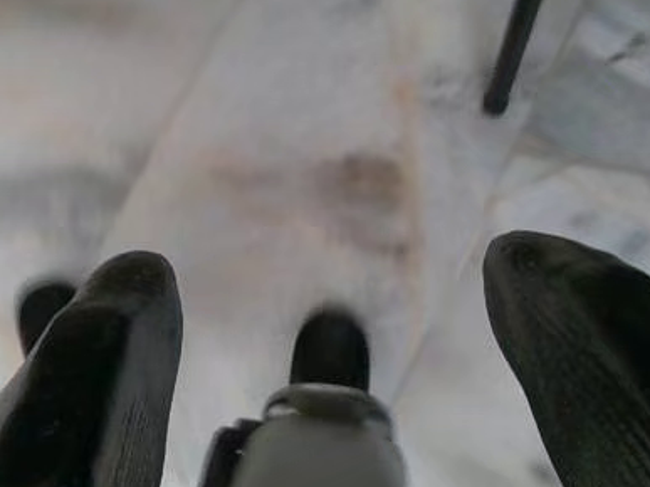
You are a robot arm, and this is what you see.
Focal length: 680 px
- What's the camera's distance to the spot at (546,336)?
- 3.4 in
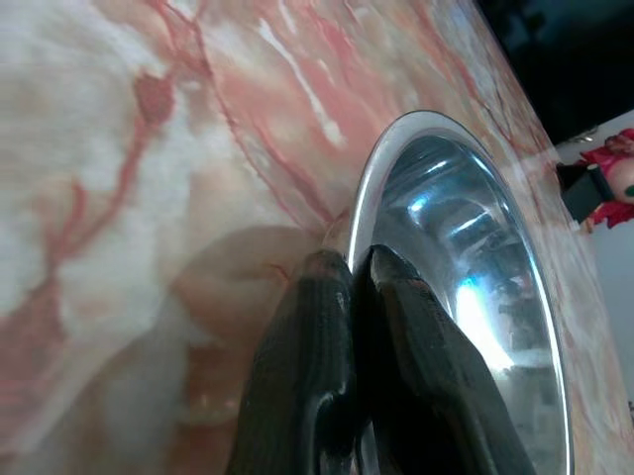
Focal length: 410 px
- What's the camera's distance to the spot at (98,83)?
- 4.8 in
